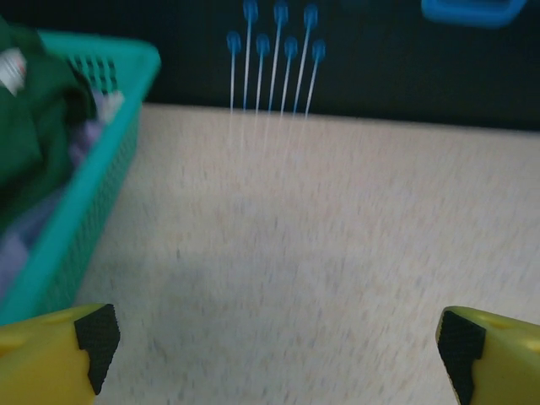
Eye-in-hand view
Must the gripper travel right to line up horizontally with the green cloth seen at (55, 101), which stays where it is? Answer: No.
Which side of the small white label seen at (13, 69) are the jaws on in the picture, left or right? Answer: Right.
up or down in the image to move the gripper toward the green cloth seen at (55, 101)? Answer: Up.
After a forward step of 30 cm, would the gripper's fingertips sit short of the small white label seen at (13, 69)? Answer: No.
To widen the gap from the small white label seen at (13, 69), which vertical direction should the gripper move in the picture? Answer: Down.
